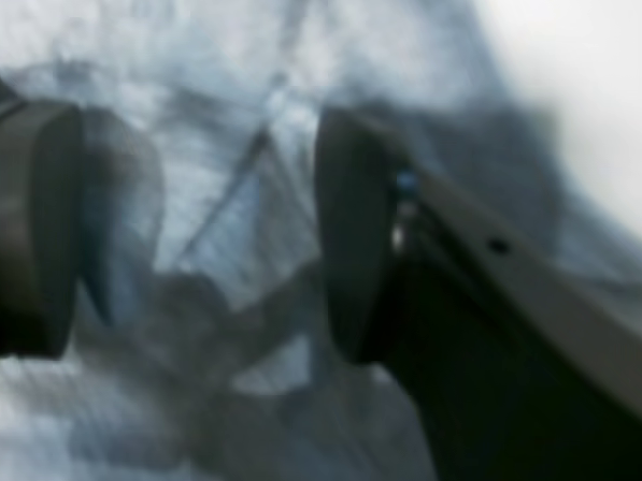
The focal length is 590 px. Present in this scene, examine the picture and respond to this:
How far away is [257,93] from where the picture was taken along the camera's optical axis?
12.8cm

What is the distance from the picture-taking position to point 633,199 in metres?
0.146

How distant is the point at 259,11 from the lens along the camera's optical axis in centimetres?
12.4

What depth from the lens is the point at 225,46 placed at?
0.125 metres

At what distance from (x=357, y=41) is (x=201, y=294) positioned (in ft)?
0.221

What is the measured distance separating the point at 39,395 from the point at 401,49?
123 millimetres

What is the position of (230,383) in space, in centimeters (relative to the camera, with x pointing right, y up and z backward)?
(-2.3, -3.5, -14.7)

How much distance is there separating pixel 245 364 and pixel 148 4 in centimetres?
8.7

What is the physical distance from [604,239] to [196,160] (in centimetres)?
9.2

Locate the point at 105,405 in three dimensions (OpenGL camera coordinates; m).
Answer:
(-0.055, -0.042, -0.146)

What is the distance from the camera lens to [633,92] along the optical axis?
0.453ft

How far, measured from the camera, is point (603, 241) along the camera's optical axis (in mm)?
147

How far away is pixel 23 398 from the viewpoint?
14.6 centimetres

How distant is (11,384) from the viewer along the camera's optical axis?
5.68 inches

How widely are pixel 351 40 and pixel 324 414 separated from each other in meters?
0.088

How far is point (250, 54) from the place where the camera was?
126mm

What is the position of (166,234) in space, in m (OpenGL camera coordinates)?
(-0.036, 0.001, -0.134)
